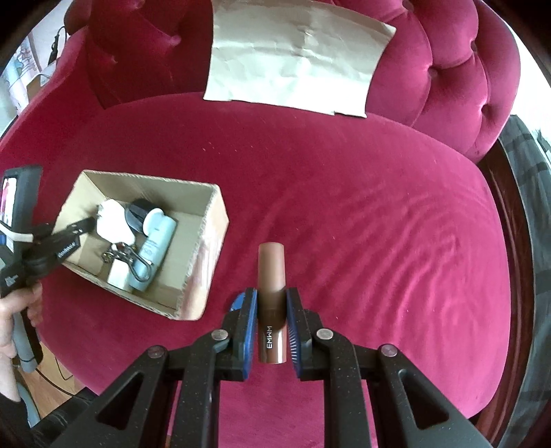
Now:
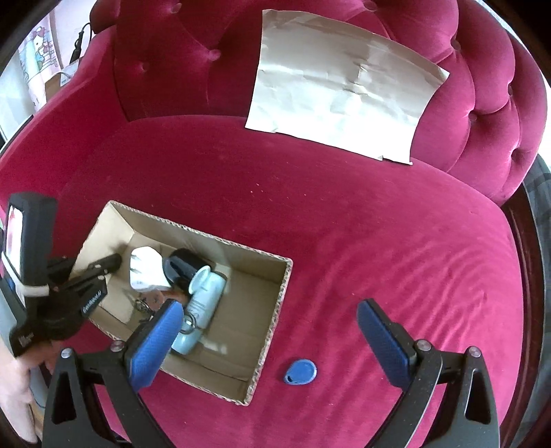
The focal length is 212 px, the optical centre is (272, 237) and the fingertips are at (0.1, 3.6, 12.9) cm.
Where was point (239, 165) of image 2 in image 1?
[194, 129]
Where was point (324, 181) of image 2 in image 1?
[270, 133]
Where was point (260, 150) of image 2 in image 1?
[213, 115]
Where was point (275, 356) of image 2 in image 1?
[220, 289]
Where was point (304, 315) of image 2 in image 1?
[248, 250]
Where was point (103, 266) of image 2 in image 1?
[78, 225]
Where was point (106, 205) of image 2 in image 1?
[80, 174]
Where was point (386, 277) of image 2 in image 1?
[333, 213]
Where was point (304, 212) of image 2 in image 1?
[249, 159]
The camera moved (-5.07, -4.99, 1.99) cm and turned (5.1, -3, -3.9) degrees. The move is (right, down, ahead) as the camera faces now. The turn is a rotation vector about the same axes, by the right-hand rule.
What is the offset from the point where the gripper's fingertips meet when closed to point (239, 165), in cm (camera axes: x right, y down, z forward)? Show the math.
Match in image 1: (194, 129)
Lens distortion: too large to triangulate
Depth ~ 30.2 cm
Right of the camera ~ -4.9 cm
Down from the camera ~ -10.7 cm
Offset = (right, down, depth) - fingertips = (-4.9, -10.7, 30.2) - (0.1, 3.6, 12.9) = (-5.0, -14.3, 17.3) cm
Would closing now pinch that exact spot? no
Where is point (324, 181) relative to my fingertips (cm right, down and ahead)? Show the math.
Match in image 1: (270, 133)
Lens distortion: small
Without the rotation = (270, 133) rotated by (-5.1, 3, 3.9) degrees = (287, 156)
Disparity in x = 287 - 324 = -37 px
Pixels from centre = 287 - 272 = 15 px
Depth = (focal length * move right - pixels from centre * move ahead) / disparity = (212 * (-5.07) - 15 * 1.99) / (-37) = (-1074.84 - 29.85) / (-37) = -1104.69 / (-37) = 29.9 cm
Right of the camera ~ 7.8 cm
Down from the camera ~ -8.3 cm
Offset = (right, down, depth) - fingertips = (7.8, -8.3, 29.9) - (0.1, 3.6, 12.9) = (7.7, -11.9, 17.0) cm
Would closing now pinch that exact spot? no
